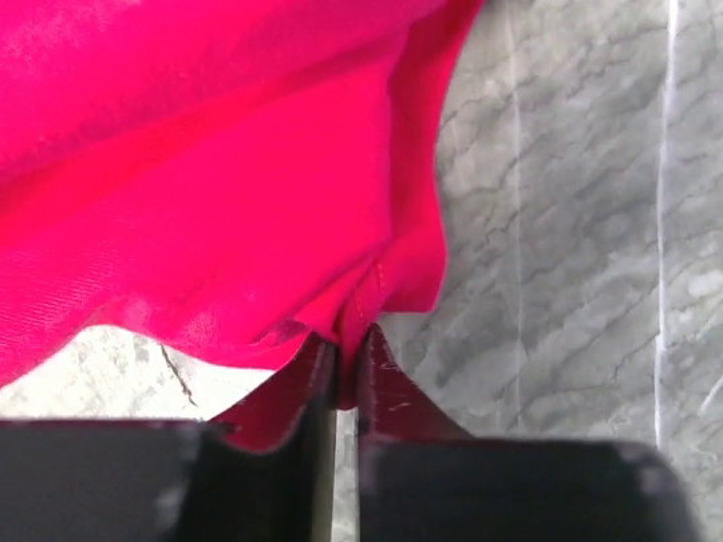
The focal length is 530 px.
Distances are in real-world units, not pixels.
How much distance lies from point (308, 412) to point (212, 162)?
8.2 cm

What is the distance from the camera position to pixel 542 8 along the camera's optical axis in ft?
0.441

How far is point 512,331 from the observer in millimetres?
151

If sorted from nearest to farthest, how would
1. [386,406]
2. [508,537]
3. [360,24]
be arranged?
[508,537] < [386,406] < [360,24]

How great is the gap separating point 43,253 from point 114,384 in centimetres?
4.6

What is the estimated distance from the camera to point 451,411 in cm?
15.7

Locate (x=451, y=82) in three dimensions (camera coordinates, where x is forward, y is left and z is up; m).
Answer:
(0.139, -0.024, 0.051)

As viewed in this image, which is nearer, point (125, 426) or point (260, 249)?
point (125, 426)

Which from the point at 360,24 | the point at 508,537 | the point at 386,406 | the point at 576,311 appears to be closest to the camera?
the point at 508,537

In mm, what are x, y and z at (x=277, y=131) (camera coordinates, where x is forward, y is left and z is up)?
(137, 22, 36)

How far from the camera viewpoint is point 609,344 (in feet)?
0.491

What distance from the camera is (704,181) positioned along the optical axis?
13.9cm

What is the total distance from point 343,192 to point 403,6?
0.156ft

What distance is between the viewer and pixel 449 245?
0.148 meters

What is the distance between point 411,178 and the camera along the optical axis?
142mm

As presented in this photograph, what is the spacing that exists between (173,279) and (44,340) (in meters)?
0.041

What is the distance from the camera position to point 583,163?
5.55 inches

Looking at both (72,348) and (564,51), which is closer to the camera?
(564,51)

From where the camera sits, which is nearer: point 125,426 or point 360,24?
point 125,426

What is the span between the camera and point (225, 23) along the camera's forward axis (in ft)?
0.393

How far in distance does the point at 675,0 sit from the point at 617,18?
15 mm

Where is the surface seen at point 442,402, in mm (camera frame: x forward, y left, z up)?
(157, -24, -39)

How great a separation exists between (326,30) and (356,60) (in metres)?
0.013
